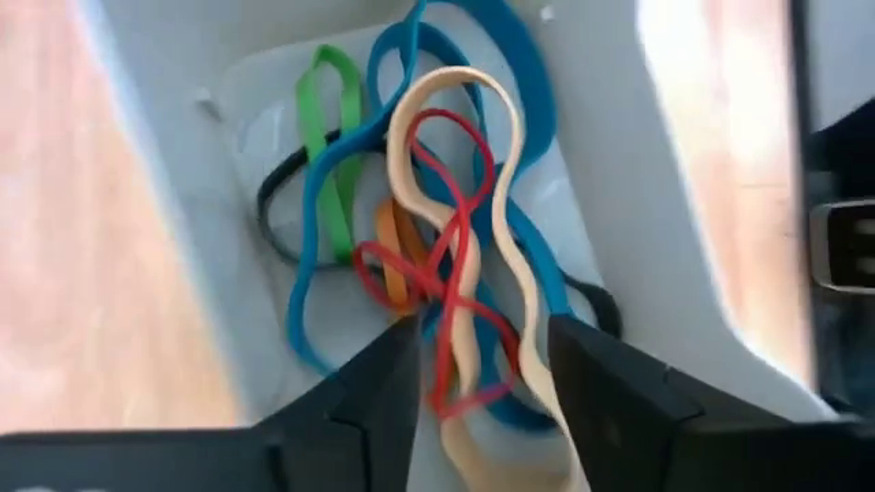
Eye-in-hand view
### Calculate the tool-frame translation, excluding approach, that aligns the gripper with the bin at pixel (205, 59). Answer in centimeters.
9.0 cm left, 6.5 cm up

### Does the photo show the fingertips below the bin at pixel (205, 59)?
Yes

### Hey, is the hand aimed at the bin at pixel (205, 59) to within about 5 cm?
No

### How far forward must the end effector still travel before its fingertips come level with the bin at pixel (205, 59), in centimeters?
6.4 cm

